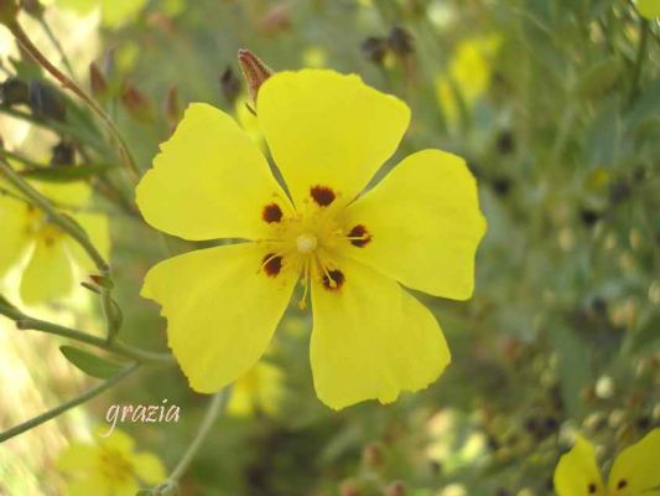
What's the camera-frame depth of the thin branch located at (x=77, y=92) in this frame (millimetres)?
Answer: 121 millimetres
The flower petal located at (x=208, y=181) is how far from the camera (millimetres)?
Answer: 120 millimetres
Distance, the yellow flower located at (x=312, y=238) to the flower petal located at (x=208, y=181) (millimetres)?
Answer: 12 millimetres
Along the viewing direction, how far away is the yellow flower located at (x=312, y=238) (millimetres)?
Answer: 126 millimetres
